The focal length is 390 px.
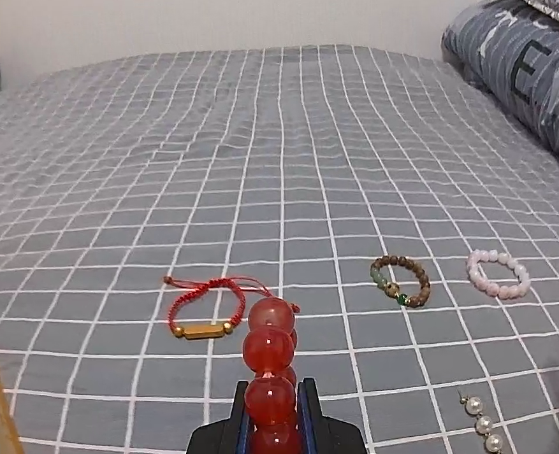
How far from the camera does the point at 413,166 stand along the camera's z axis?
0.572 m

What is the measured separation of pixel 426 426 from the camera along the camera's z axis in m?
0.212

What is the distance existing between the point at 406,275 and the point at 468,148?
0.432 meters

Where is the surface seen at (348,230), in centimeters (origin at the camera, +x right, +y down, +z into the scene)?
(7.1, 0.2, 40.5)

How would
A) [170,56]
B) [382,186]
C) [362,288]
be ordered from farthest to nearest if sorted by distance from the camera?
[170,56] > [382,186] > [362,288]

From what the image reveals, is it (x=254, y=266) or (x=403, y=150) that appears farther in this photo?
(x=403, y=150)

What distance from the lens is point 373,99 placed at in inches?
32.67

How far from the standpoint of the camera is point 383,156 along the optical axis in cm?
59.6

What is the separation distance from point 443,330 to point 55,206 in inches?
18.91

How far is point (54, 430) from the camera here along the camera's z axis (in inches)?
7.91

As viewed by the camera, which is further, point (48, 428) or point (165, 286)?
point (165, 286)

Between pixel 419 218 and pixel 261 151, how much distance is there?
0.266 metres

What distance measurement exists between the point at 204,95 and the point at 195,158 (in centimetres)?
33.8

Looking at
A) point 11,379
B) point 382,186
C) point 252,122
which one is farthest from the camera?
point 252,122

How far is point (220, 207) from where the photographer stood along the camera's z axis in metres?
0.446

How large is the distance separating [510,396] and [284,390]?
222 millimetres

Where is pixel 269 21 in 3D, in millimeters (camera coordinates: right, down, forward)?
(-25, -605, 1029)

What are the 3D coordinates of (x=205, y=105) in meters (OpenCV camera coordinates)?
(-0.154, -0.264, 0.800)

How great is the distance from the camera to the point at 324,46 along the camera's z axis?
41.50 inches

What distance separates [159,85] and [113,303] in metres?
0.731

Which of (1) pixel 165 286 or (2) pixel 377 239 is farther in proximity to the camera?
(2) pixel 377 239

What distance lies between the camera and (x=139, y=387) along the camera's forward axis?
23.4 centimetres

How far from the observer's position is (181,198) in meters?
0.467
